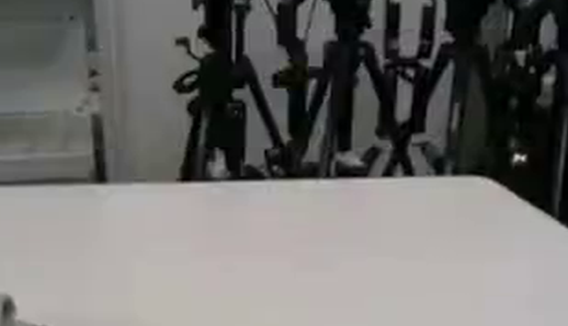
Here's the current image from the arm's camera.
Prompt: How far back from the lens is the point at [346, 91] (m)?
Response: 1.301

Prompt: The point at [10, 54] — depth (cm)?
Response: 133.5

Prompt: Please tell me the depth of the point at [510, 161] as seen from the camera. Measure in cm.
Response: 125.8

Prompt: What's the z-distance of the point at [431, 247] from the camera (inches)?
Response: 21.4

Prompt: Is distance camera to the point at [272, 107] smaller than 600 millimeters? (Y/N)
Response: N

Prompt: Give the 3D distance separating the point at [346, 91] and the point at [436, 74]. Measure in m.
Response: 0.248

